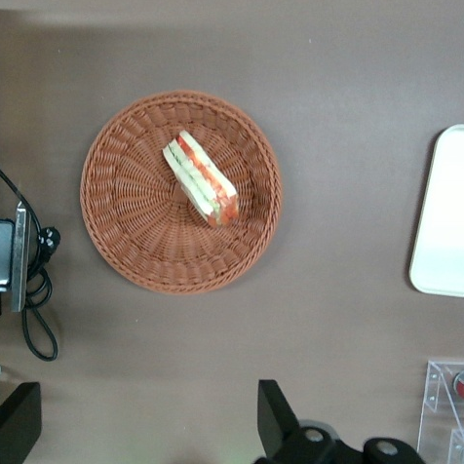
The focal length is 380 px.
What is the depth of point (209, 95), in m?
0.518
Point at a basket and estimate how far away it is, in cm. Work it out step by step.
Position in the image: (122, 240)
Edges: (164, 92), (197, 292)
Size in the image = √((197 - 164)² + (292 - 92)²) = 203 px
Real size ≈ 28.9 cm
Distance from the camera = focal length · real size / size in the image = 380 · 28.9 / 203 = 54.1 cm
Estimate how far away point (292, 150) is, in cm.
58.6
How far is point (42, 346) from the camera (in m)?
0.630
